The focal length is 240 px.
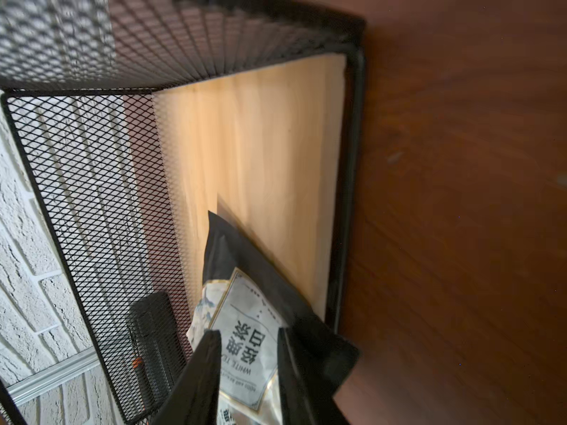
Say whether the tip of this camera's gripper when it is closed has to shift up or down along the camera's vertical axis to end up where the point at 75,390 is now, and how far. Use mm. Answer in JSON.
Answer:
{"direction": "down", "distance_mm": 372}

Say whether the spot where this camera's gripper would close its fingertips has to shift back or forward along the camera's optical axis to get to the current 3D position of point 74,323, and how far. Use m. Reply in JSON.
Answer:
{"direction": "forward", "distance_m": 0.426}

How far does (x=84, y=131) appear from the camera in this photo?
31.6cm

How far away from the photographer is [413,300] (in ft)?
0.231

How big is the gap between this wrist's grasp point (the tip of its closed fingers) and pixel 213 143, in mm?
90

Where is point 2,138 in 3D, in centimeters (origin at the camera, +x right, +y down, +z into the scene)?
(-37.1, -9.1, 26.8)

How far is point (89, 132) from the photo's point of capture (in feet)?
1.049

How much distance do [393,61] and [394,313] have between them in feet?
0.207

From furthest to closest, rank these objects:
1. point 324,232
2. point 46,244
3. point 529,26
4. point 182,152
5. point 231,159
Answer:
1. point 46,244
2. point 182,152
3. point 231,159
4. point 324,232
5. point 529,26

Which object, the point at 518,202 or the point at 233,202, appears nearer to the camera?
the point at 518,202

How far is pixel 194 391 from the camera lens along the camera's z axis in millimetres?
61

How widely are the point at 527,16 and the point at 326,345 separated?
8.5cm

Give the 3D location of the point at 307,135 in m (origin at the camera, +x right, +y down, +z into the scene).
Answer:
(0.007, -0.021, 0.071)

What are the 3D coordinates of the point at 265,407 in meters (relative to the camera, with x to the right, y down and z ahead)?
(-0.008, 0.072, 0.094)

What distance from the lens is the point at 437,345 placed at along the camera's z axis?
2.69 inches

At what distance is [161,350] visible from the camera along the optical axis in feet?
1.235

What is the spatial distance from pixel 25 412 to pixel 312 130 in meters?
0.871

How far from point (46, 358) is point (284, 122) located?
81.3 centimetres

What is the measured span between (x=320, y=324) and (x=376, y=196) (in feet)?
0.146

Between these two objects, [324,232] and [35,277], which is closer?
[324,232]

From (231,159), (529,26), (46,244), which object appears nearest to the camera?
(529,26)

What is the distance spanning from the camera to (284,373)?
0.268 ft

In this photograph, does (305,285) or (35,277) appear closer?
(305,285)

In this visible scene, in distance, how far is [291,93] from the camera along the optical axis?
71 mm

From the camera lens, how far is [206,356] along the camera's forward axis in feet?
0.242

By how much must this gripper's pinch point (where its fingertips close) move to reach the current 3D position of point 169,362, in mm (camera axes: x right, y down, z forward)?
(-180, 183, 283)

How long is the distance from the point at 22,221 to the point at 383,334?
518 millimetres
